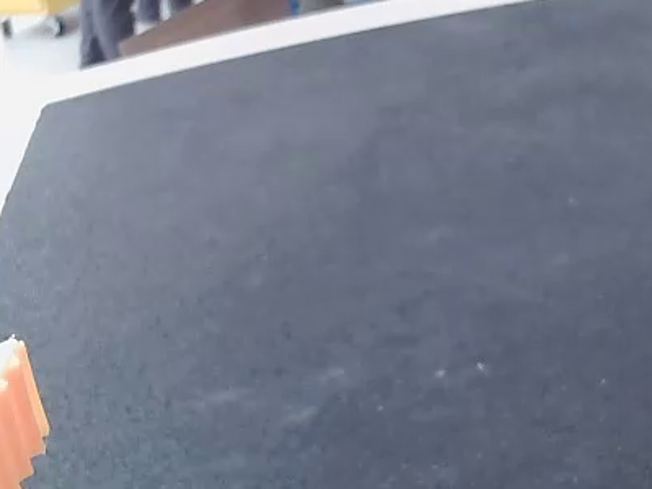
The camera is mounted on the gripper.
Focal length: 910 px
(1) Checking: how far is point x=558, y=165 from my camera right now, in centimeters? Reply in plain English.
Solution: Along the camera's viewing axis, point x=558, y=165 is 60.1cm out.
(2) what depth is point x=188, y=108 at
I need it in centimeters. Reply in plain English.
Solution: Point x=188, y=108 sits 83.7cm from the camera.
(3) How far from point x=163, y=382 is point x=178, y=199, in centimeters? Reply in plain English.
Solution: The estimated distance from point x=163, y=382 to point x=178, y=199 is 22.3cm.
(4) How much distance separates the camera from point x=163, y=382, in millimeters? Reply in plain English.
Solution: The distance from the camera to point x=163, y=382 is 464mm.
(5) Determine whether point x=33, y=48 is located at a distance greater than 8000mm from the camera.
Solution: no
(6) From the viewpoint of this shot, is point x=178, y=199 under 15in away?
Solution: no
